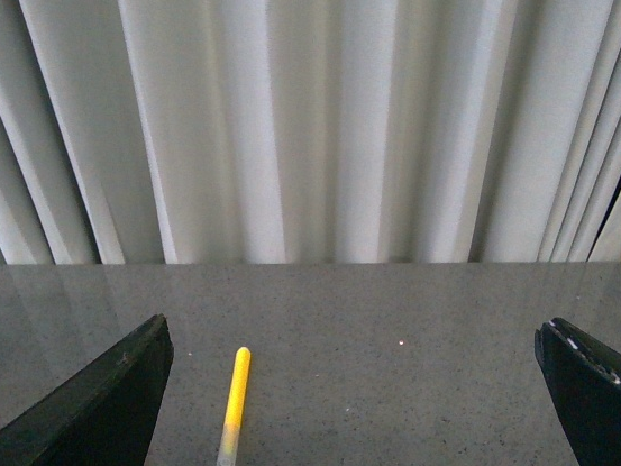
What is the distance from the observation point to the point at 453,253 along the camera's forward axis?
2.192ft

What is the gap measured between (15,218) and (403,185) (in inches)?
22.13

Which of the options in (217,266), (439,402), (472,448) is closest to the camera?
(472,448)

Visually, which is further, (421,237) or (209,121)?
(421,237)

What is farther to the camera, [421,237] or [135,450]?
[421,237]

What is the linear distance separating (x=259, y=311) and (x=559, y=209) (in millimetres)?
433

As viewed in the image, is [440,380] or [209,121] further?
[209,121]

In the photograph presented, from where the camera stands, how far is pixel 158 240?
0.708m

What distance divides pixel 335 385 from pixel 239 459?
121mm

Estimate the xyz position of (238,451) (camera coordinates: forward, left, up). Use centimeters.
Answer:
(40.1, 6.4, -19.7)

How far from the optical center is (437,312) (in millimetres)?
573

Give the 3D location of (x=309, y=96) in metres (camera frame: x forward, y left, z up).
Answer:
(0.591, 0.001, 0.181)

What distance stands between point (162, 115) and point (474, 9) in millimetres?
394

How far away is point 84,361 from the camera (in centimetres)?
50.8

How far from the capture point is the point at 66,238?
0.660 m

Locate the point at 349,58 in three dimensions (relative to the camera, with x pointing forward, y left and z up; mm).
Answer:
(552, -49, 216)

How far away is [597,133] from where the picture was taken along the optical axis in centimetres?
55.3

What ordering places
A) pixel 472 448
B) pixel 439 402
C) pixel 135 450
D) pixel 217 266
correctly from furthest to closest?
pixel 217 266
pixel 439 402
pixel 472 448
pixel 135 450

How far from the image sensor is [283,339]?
1.741ft

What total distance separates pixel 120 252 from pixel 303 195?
29.9 cm

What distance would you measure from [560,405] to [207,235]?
650 millimetres

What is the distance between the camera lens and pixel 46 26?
0.504 metres

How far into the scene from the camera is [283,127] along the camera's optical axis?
0.577 metres
